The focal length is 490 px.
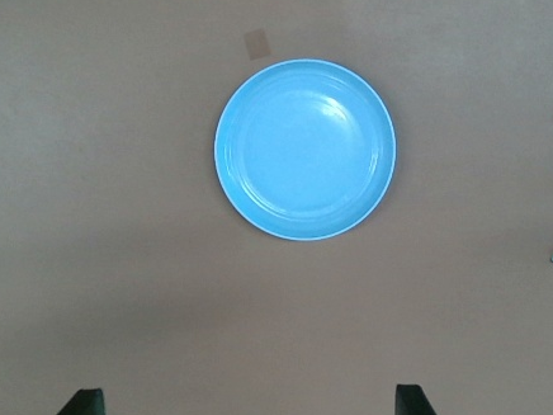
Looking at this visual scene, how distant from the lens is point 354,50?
1.772ft

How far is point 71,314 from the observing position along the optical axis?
601 mm

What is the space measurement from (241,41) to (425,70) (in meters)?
0.206

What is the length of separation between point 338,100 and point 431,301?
26.2 centimetres

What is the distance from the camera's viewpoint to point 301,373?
60.5 centimetres

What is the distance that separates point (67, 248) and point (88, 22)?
0.260 meters

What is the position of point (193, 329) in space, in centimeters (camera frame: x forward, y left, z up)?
(59.9, 10.1, -14.9)

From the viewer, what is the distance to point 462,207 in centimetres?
56.5

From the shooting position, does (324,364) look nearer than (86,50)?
No

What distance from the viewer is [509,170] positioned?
55.7cm

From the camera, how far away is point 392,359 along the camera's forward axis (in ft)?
1.962

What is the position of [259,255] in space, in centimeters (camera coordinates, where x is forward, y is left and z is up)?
(58.2, 2.0, -5.7)

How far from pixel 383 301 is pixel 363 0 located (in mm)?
343

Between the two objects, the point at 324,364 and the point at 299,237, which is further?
the point at 324,364

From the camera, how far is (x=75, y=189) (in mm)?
575

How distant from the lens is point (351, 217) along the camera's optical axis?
1.810 feet

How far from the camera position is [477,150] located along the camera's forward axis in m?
0.554

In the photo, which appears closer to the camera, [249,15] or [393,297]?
[249,15]

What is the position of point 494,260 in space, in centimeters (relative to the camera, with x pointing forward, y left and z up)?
(57.4, -25.7, -6.3)

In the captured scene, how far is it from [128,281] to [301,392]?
9.96 inches

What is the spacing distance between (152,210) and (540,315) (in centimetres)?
48.1
